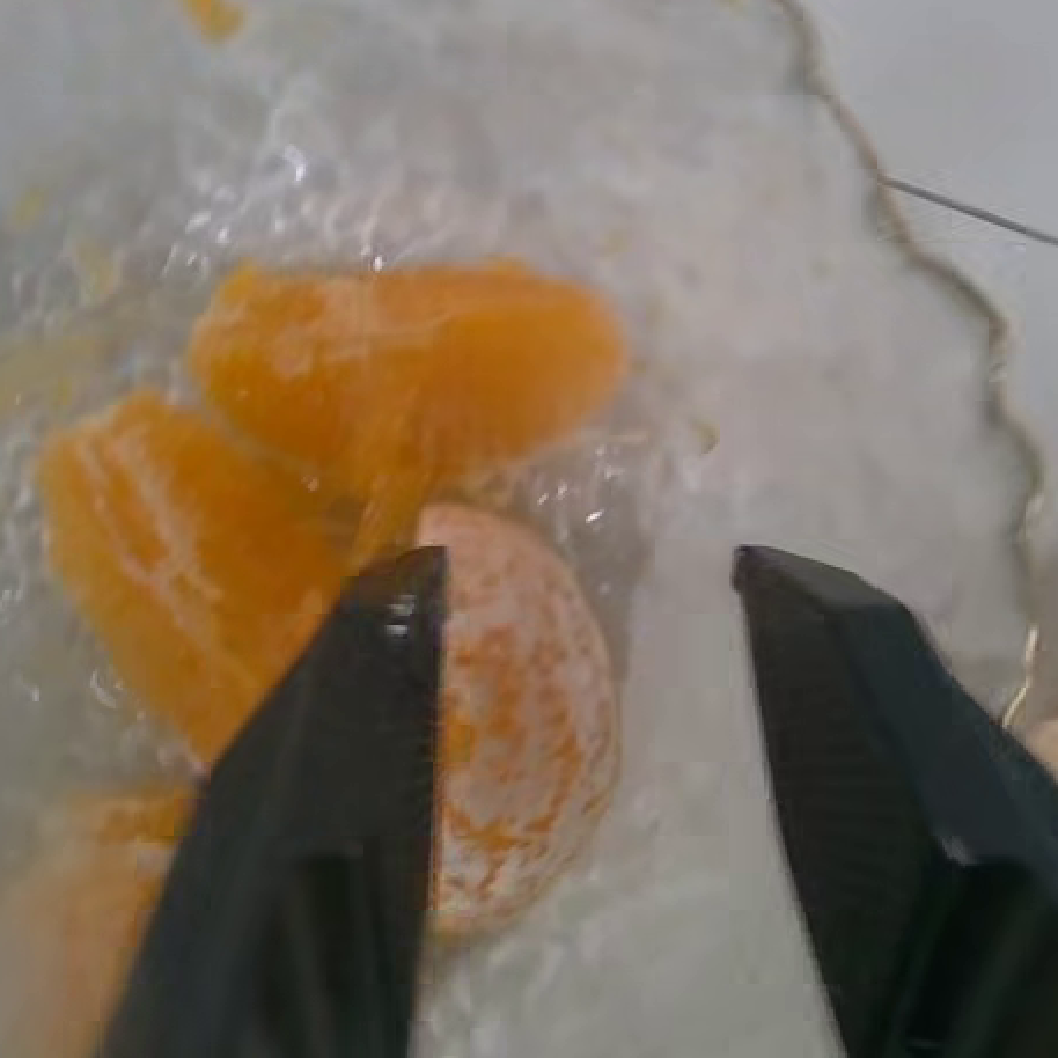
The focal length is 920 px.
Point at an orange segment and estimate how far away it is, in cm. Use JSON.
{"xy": [186, 547], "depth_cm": 12.4}
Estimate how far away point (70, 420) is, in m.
0.142
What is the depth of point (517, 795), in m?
0.122
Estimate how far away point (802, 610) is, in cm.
8.3
